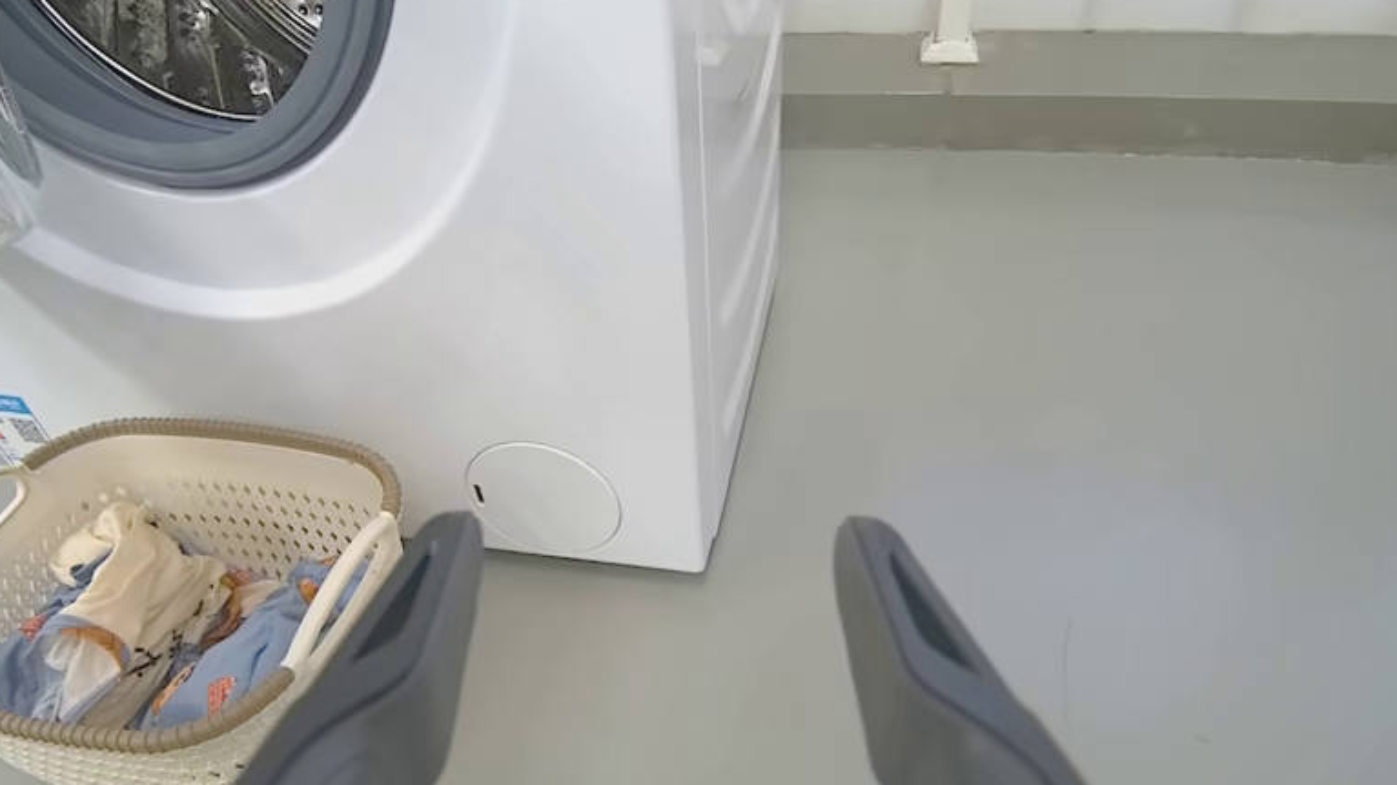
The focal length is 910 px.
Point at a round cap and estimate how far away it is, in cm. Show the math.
Location: (543, 498)
Opposite edges: (470, 491), (622, 508)
Apparent span = sqrt((622 - 470)^2 + (508 - 491)^2) = 153 px
Real span: about 10.1 cm
Depth = focal length * real span / apparent span = 910 * 10.1 / 153 = 60.1 cm
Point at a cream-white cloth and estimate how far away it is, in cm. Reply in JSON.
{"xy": [139, 587], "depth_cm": 53.1}
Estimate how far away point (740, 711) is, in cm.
52.6
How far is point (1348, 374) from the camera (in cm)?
69.7
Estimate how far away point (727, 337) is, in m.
0.589
